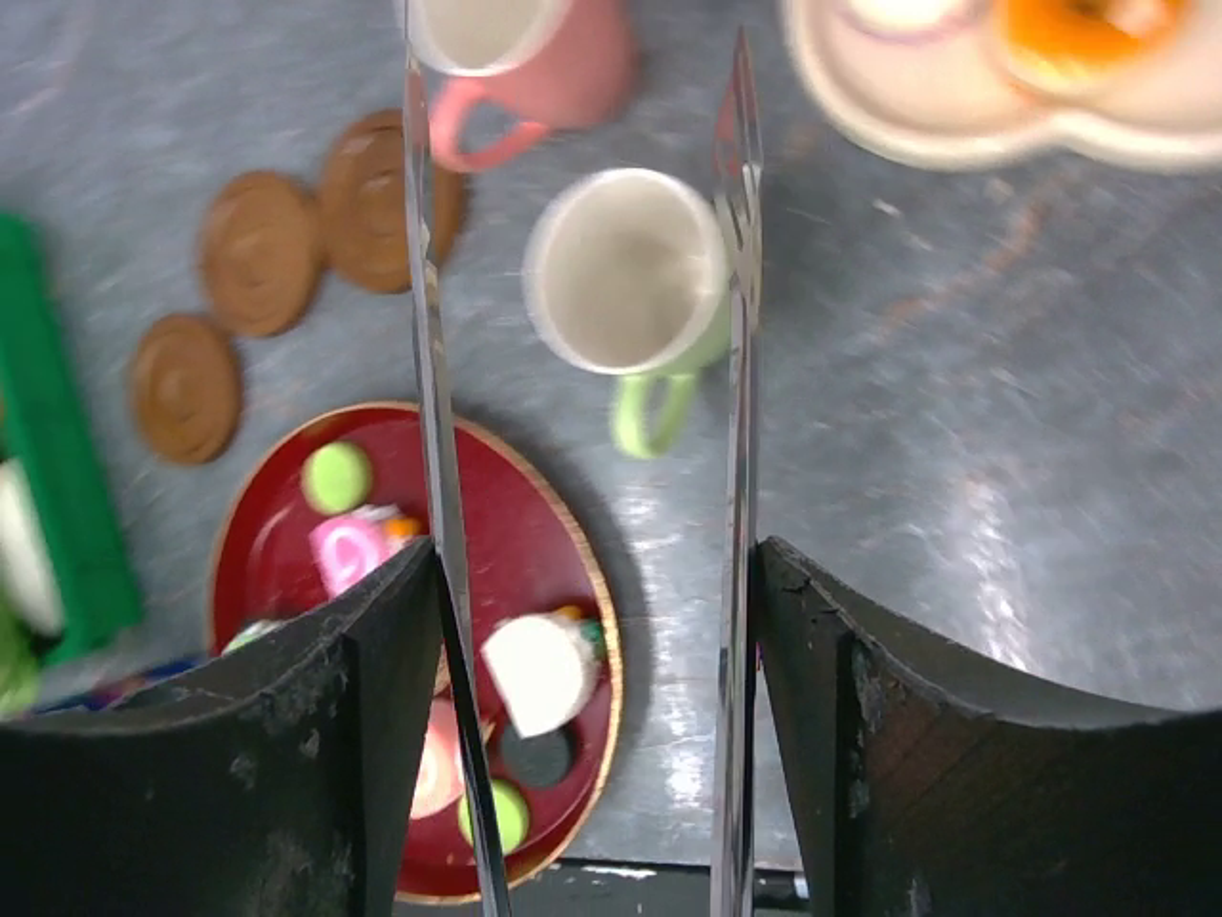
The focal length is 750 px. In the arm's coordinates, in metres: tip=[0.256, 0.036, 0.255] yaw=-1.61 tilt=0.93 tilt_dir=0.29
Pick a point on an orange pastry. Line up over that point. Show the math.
Orange pastry: at (1079, 29)
Where the gripper would land: (793, 483)
Gap right in the image ≈ 0.118 m
Gap up in the image ≈ 0.182 m
Image right, in the arm's axes = (cos(yaw), sin(yaw)) = (cos(-1.61), sin(-1.61)) = (-0.039, -0.999)
Image up, in the arm's axes = (-sin(yaw), cos(yaw)) = (0.999, -0.039)
Move = gap right × image right + gap up × image up = 0.118 × (-0.039, -0.999) + 0.182 × (0.999, -0.039) = (0.177, -0.125) m
Target = tip + move = (0.256, 0.036) + (0.177, -0.125) = (0.433, -0.089) m
Distance to move = √(0.177² + (-0.125)²) = 0.217 m
Lined up to begin with (within 0.02 m)? 0.217 ≥ 0.02, so no
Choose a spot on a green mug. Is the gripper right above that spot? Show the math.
Green mug: at (621, 276)
Where the gripper would land: (793, 483)
Gap right in the image ≈ -0.073 m
Gap up in the image ≈ 0.100 m
Image right, in the arm's axes = (cos(yaw), sin(yaw)) = (cos(-1.61), sin(-1.61)) = (-0.039, -0.999)
Image up, in the arm's axes = (-sin(yaw), cos(yaw)) = (0.999, -0.039)
Move = gap right × image right + gap up × image up = -0.073 × (-0.039, -0.999) + 0.100 × (0.999, -0.039) = (0.103, 0.069) m
Target = tip + move = (0.256, 0.036) + (0.103, 0.069) = (0.359, 0.105) m
Distance to move = √(0.103² + 0.069²) = 0.124 m
Lined up (within 0.02 m)? 0.124 ≥ 0.02, so no
